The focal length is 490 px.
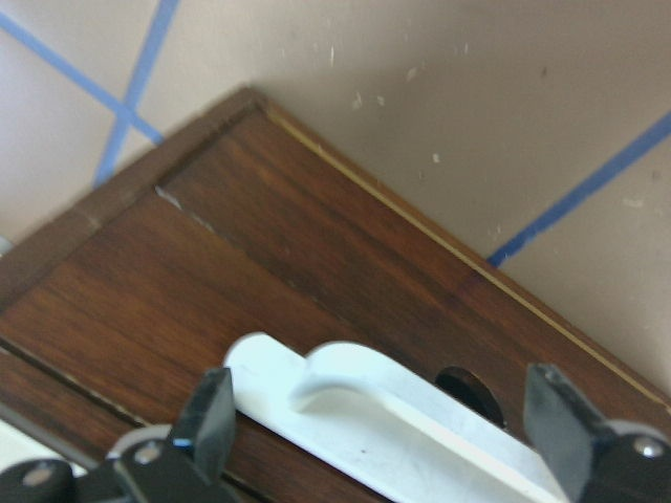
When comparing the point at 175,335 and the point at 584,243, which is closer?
the point at 175,335

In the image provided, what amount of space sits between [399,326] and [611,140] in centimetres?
14.5

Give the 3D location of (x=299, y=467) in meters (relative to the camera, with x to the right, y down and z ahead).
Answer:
(-0.014, 0.067, 0.152)

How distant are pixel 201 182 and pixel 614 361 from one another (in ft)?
0.92

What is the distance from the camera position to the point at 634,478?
8.3 cm

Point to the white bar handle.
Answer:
[356,394]

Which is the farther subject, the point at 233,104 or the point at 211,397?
the point at 233,104

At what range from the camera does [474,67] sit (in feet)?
0.81

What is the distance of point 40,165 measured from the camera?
1.189 ft

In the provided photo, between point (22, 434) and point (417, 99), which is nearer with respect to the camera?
point (22, 434)

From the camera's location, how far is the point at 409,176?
0.29m

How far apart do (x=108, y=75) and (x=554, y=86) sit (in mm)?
260

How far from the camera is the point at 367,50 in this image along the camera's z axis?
0.26m

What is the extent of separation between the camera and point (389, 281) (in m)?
0.24

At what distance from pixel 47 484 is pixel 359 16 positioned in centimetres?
23.5

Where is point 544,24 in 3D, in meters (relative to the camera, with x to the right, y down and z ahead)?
(0.094, -0.106, 0.228)

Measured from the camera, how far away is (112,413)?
135 mm

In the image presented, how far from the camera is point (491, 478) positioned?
15.4 centimetres
